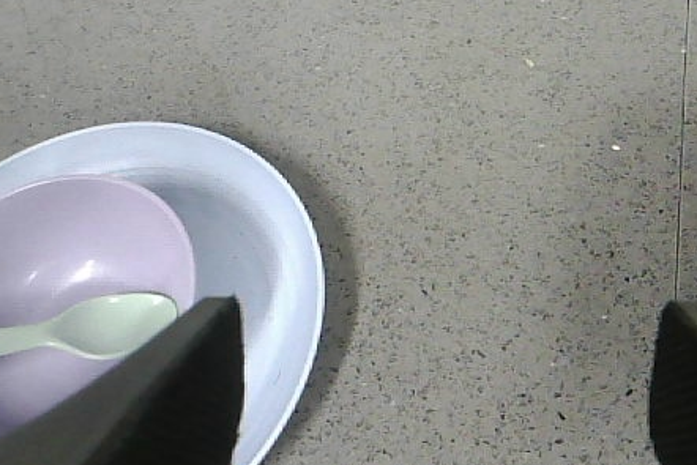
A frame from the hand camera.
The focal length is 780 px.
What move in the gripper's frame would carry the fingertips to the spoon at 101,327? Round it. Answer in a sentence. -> It's 17 cm to the left, 14 cm down and 22 cm forward in the gripper's frame.
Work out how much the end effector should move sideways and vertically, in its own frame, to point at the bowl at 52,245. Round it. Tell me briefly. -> Move 20 cm to the left and 11 cm down.
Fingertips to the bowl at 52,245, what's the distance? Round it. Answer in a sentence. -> The separation between the fingertips and the bowl at 52,245 measures 35 cm.
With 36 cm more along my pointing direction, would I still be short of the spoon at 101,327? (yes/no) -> No.
